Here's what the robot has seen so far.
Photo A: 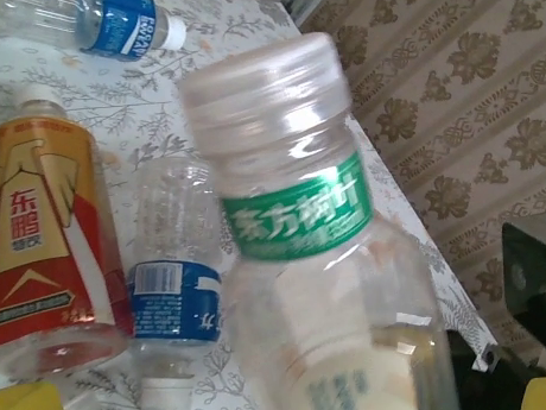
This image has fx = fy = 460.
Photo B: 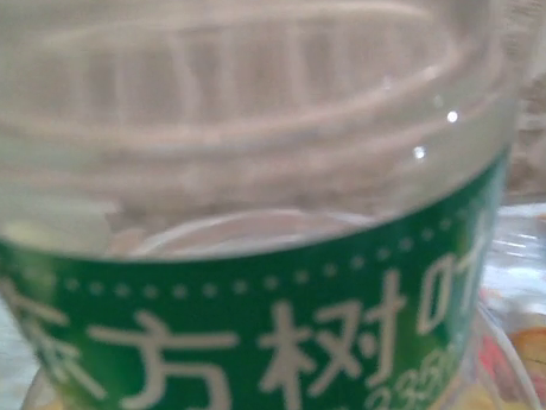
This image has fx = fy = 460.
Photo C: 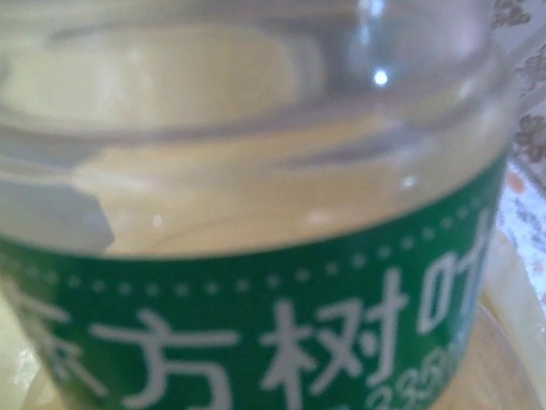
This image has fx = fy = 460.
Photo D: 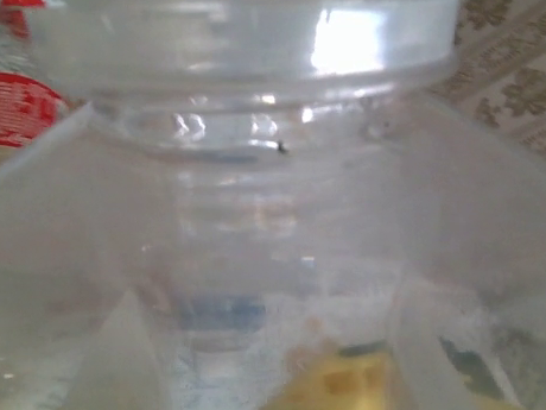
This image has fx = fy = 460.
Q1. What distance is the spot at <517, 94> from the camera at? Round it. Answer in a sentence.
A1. The camera is separated from the spot at <517, 94> by 64 centimeters.

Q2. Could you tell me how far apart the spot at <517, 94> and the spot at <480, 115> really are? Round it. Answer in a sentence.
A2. The 3D distance between the spot at <517, 94> and the spot at <480, 115> comes to 6 centimeters.

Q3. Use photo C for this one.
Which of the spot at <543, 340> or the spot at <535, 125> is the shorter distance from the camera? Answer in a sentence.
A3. Weighing the spot at <543, 340> against the spot at <535, 125> for camera distance, the nearer is the spot at <543, 340>.

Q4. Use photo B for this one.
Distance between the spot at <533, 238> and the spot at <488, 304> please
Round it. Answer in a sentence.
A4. As the crow flies, the spot at <533, 238> to the spot at <488, 304> is 14 centimeters.

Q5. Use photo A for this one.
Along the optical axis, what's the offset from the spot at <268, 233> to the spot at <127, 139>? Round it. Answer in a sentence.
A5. Relative to the camera, the spot at <127, 139> is deeper than the spot at <268, 233> by 28 centimeters.

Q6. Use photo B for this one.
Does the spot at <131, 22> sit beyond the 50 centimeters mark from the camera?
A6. no

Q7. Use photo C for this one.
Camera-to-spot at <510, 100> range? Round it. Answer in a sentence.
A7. Along the camera's viewing axis, the spot at <510, 100> is 56 centimeters out.

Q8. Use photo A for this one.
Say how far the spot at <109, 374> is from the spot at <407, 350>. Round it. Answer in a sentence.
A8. The vector from the spot at <109, 374> to the spot at <407, 350> has a length of 23 centimeters.

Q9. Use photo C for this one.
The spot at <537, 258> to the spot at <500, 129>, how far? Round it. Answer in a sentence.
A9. The distance separating the spot at <537, 258> and the spot at <500, 129> is roughly 17 centimeters.

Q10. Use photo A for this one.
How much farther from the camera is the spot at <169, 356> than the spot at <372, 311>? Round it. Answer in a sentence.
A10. The extra depth of the spot at <169, 356> over the spot at <372, 311> is 18 centimeters.

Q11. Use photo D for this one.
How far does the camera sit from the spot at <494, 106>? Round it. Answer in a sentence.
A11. From where the picture was taken, the spot at <494, 106> is about 66 centimeters away.

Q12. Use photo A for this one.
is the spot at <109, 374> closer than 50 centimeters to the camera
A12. yes

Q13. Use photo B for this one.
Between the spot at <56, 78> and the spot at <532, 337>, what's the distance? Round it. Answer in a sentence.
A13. The real-world distance between the spot at <56, 78> and the spot at <532, 337> is approximately 46 centimeters.

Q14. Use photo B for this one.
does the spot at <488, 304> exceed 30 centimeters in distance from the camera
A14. yes

